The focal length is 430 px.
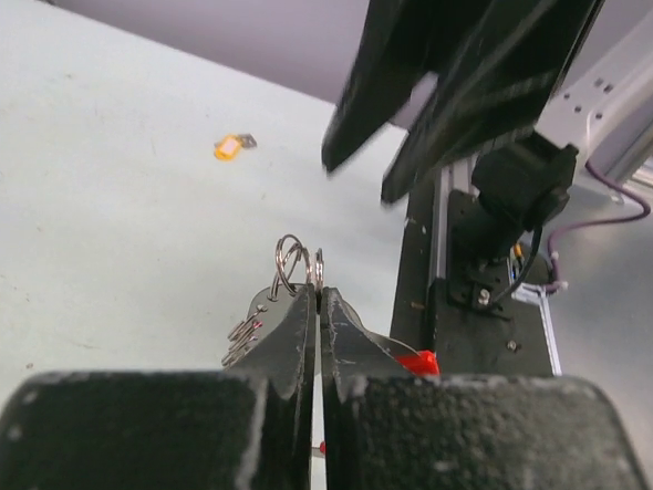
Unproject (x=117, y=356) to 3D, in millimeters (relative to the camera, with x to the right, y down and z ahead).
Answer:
(-152, 81, 313)

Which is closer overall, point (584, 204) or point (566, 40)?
point (566, 40)

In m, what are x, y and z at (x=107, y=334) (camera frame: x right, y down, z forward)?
(-0.164, 0.067, 0.322)

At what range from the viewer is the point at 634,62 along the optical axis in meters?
0.382

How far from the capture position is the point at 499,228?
0.448 meters

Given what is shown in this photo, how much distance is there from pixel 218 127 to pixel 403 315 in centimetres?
33.4

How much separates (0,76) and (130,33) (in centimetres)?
22.6

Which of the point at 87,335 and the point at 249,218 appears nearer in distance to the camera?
the point at 87,335

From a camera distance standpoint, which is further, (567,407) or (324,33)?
(324,33)

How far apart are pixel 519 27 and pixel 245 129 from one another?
0.473m

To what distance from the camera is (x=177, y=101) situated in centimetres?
57.0

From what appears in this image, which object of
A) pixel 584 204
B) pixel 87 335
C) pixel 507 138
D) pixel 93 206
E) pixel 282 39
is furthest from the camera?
pixel 282 39

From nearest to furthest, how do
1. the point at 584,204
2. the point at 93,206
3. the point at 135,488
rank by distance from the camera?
the point at 135,488 → the point at 93,206 → the point at 584,204

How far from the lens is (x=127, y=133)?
49.8 cm

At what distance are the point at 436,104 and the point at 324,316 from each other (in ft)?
0.258

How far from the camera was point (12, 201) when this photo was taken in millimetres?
385

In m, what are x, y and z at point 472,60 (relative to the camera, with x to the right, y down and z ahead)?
(0.046, -0.059, 0.136)

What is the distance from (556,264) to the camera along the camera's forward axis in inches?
20.23

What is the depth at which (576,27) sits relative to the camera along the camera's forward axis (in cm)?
14.9

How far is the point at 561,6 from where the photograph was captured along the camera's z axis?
141mm

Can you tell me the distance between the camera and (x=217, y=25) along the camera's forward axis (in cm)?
70.5

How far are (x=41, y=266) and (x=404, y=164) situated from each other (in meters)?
0.332

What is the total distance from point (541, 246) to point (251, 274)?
0.375 meters
